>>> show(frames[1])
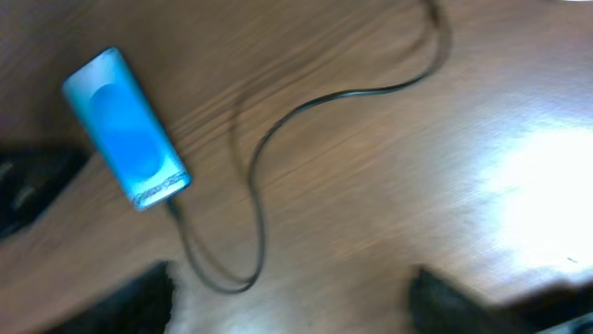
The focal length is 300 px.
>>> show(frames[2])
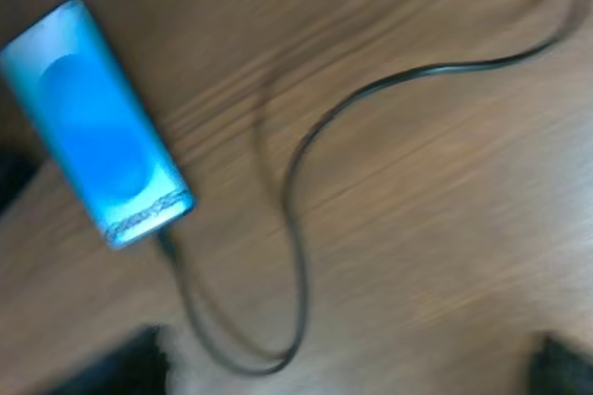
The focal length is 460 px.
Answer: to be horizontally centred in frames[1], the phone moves right.
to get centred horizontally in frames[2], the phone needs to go right.
